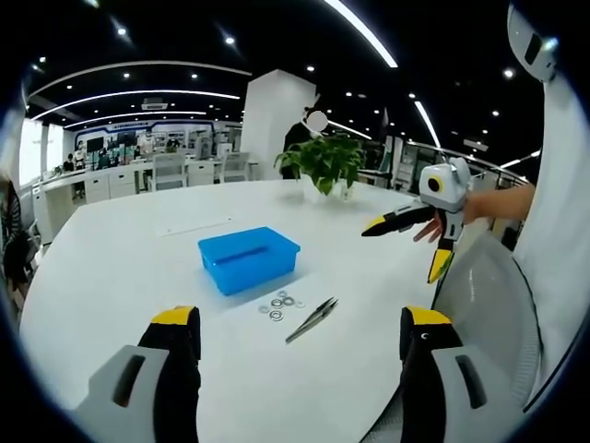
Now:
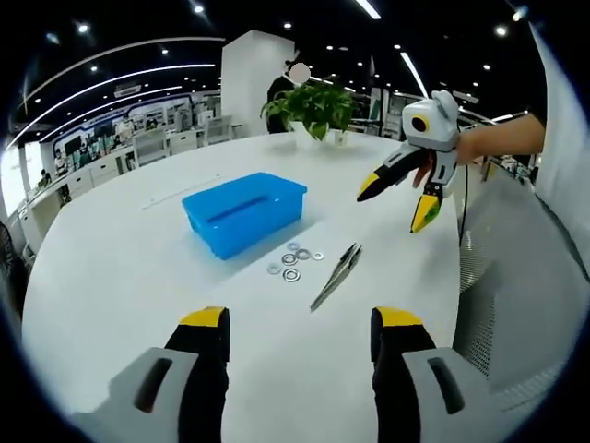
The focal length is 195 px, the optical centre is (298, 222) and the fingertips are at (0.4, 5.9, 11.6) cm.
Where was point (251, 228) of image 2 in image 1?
[251, 275]
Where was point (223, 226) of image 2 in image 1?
[229, 268]
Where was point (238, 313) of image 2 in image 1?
[231, 337]
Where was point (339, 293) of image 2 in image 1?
[311, 334]
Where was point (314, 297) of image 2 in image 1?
[290, 333]
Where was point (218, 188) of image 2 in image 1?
[229, 236]
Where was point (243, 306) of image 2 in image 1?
[234, 335]
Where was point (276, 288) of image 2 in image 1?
[262, 324]
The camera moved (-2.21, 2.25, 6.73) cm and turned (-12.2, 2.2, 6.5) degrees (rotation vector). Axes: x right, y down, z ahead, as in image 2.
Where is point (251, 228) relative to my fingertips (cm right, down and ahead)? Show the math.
Same point in image 1: (251, 275)
Lens distortion: too large to triangulate
Estimated depth ≈ 24.6 cm
Right of the camera ≈ -6.1 cm
Down from the camera ≈ 0.8 cm
Offset = (right, down, depth) - fingertips = (-6.1, 0.8, 24.6) - (0.4, 5.9, 11.6) = (-6.5, -5.1, 13.0) cm
Between the fingers? no
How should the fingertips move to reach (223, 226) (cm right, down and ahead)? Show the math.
Same point in image 1: (229, 268)
Lens distortion: too large to triangulate
Estimated depth ≈ 20.9 cm
Right of the camera ≈ -8.5 cm
Down from the camera ≈ 0.5 cm
Offset = (right, down, depth) - fingertips = (-8.5, 0.5, 20.9) - (0.4, 5.9, 11.6) = (-8.9, -5.4, 9.3) cm
Between the fingers? no
